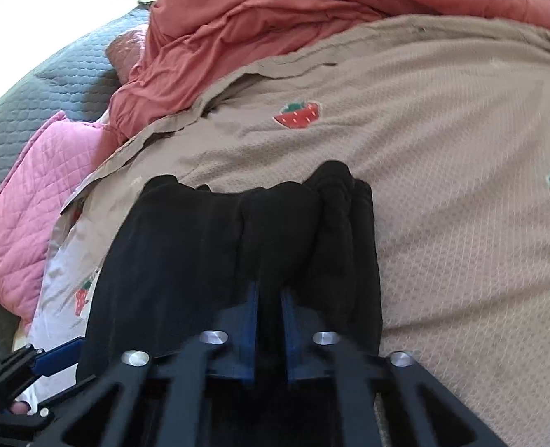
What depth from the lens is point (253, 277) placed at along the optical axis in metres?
0.123

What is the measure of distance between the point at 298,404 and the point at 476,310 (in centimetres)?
10.0

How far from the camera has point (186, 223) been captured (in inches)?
6.60

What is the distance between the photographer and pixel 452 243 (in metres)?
0.122

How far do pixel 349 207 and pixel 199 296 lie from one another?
0.099m

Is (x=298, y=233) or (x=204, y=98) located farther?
(x=204, y=98)

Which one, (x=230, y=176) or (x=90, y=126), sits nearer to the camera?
(x=230, y=176)

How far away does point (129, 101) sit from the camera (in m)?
0.489

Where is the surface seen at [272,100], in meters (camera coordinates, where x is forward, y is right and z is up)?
(0.318, -0.003, 0.168)

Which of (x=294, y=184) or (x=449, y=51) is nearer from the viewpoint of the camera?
(x=294, y=184)

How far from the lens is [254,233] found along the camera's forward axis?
134mm

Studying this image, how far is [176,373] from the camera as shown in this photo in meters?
0.059

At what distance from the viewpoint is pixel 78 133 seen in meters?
0.585

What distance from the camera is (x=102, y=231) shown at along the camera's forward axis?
372mm

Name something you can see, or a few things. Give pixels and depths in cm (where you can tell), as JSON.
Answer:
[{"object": "grey quilted cover", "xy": [24, 99]}, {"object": "pink quilted pillow", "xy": [24, 210]}, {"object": "black garment", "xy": [188, 251], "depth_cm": 15.0}]

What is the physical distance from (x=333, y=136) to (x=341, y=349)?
19.2cm

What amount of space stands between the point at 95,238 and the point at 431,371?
49.3cm

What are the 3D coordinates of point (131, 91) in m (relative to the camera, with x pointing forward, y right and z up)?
(0.463, -0.333, 0.311)
